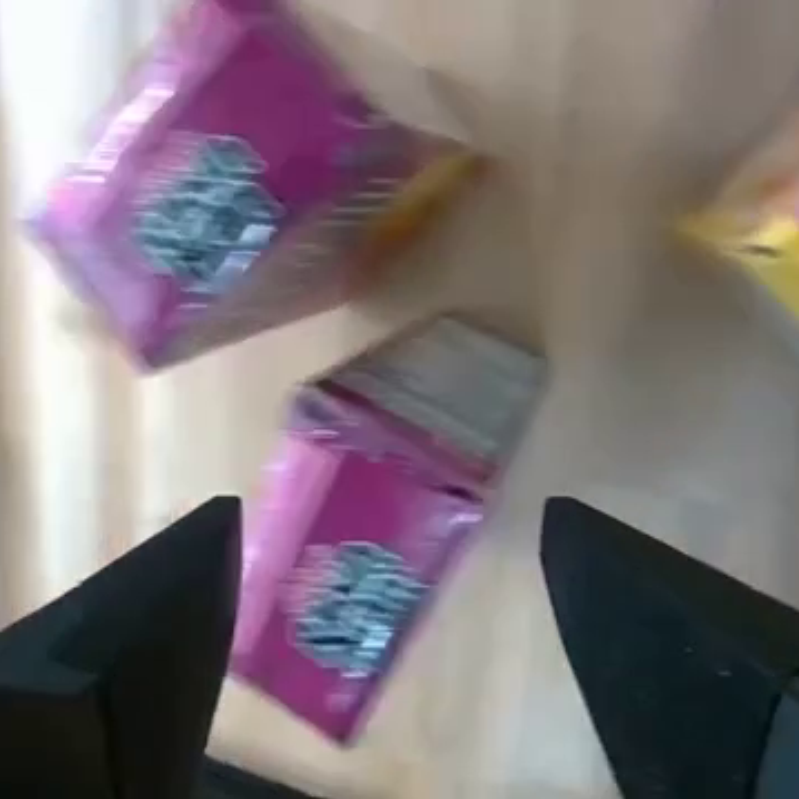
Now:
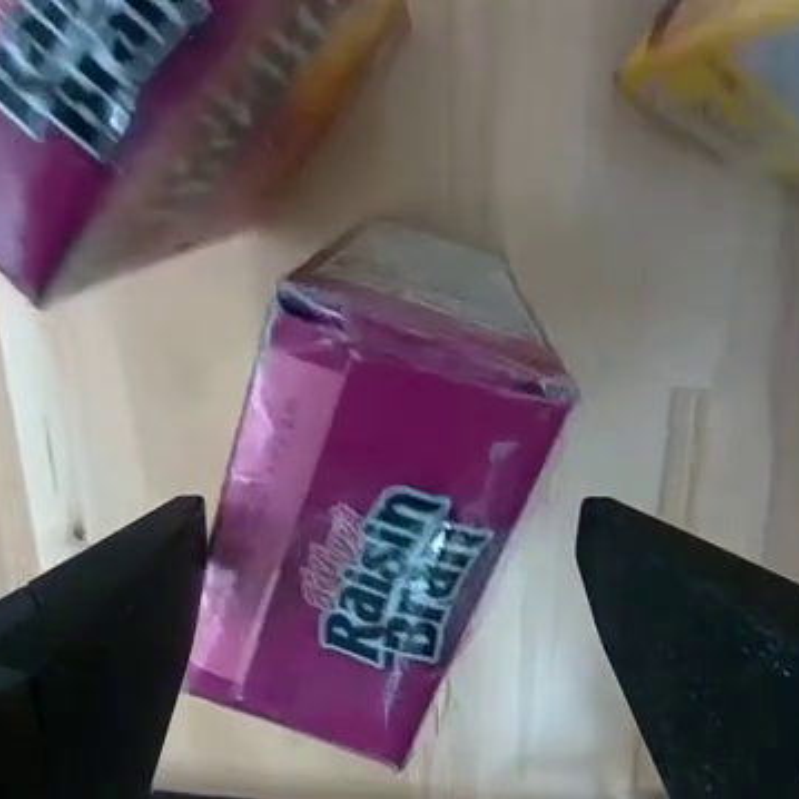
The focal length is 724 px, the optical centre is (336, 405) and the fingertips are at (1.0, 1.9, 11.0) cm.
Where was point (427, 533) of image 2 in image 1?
[379, 581]
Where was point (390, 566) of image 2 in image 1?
[347, 596]
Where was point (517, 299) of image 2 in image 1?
[510, 410]
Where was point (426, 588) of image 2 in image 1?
[371, 617]
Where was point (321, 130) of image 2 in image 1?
[409, 235]
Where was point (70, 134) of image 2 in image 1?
[181, 274]
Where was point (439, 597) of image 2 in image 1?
[384, 625]
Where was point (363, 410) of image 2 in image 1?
[347, 484]
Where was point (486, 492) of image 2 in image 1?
[424, 557]
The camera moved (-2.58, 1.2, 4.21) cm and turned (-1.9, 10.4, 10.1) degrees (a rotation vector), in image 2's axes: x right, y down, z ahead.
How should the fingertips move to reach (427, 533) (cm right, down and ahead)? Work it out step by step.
Same point in image 1: (379, 581)
Lens distortion: small
Without the rotation = (379, 581) rotated by (1.9, -10.4, -10.1) degrees = (276, 558)
Disparity in x = 276 − 427 = -151 px
Pixels from centre = 276 − 336 = -60 px
Depth = (focal length × move right − pixels from centre × move ahead) ÷ disparity = (724 × (-2.58) − (-60) × 4.21) ÷ (-151) = (-1867.92 − (-252.6)) ÷ (-151) = -1615.32 ÷ (-151) = 10.7 cm
Right of the camera = (x − centre x) × depth ÷ focal length = (427 − 336) × 10.7 ÷ 724 = 1.3 cm
Down from the camera = (y − centre y) × depth ÷ focal length = (533 − 405) × 10.7 ÷ 724 = 1.9 cm
From the fingertips = (right, down, depth) − fingertips = (1.3, 1.9, 10.7) − (1.0, 1.9, 11.0) = (0.3, 0.0, -0.3) cm
Is that point where the fingertips would close? yes
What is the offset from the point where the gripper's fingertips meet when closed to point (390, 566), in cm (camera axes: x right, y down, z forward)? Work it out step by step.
Same point in image 1: (347, 596)
Lens distortion: small
Without the rotation = (347, 596) rotated by (1.9, -10.4, -10.1) degrees = (247, 579)
Disparity in x = 247 − 390 = -143 px
Pixels from centre = 247 − 336 = -89 px
Depth = (focal length × move right − pixels from centre × move ahead) ÷ disparity = (724 × (-2.58) − (-89) × 4.21) ÷ (-143) = (-1867.92 − (-374.69)) ÷ (-143) = -1493.23 ÷ (-143) = 10.4 cm
Right of the camera = (x − centre x) × depth ÷ focal length = (390 − 336) × 10.4 ÷ 724 = 0.8 cm
Down from the camera = (y − centre y) × depth ÷ focal length = (566 − 405) × 10.4 ÷ 724 = 2.3 cm
From the fingertips = (right, down, depth) − fingertips = (0.8, 2.3, 10.4) − (1.0, 1.9, 11.0) = (-0.2, 0.4, -0.6) cm
Is that point where the fingertips would close? yes
